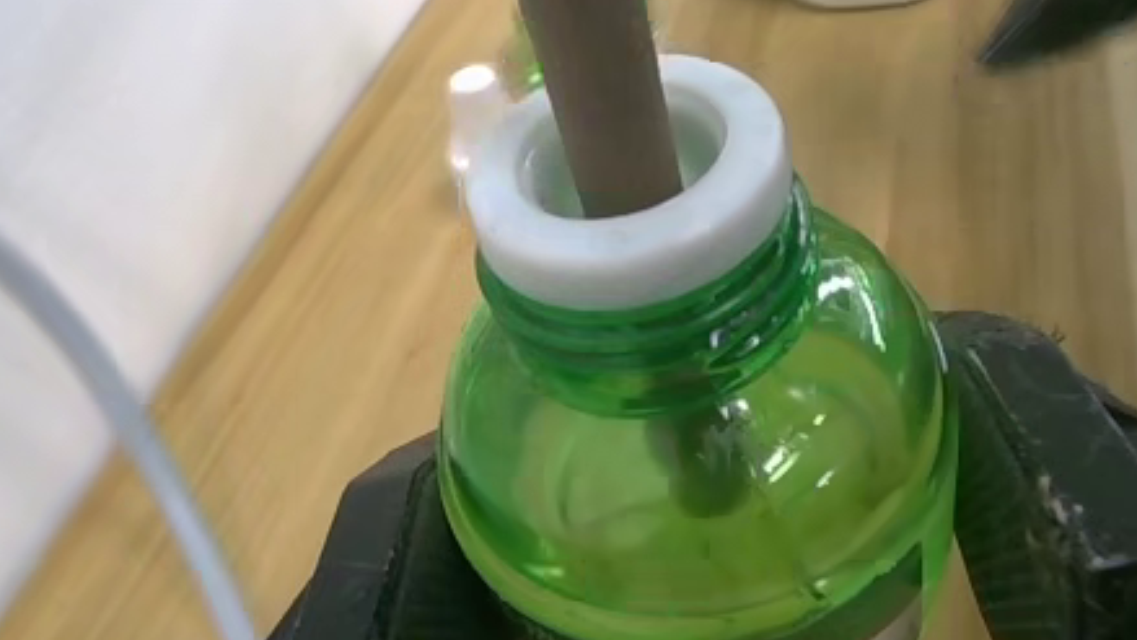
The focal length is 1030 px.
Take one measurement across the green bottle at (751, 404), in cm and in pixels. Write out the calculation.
Actual size ~ 4.1 cm
Opposite edges: (444, 404), (951, 404)
Apparent size = 951 - 444 = 507 px
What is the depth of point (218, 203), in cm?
24.7
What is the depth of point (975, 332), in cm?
8.9
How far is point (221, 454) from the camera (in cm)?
21.6
